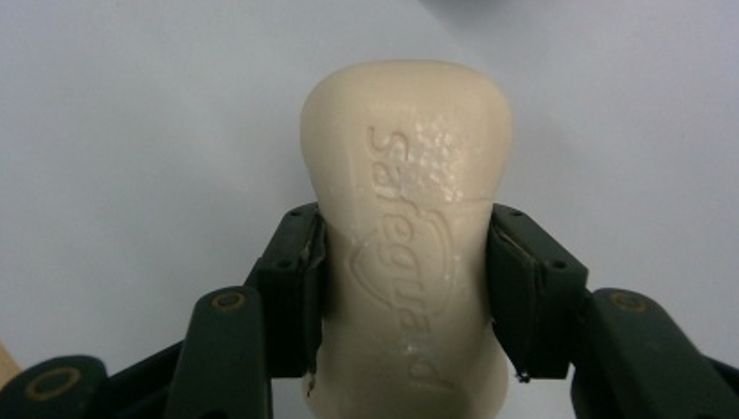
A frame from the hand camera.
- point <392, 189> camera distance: 3.1 inches
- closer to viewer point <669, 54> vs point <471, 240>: Point <471, 240>
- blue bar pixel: Not in frame
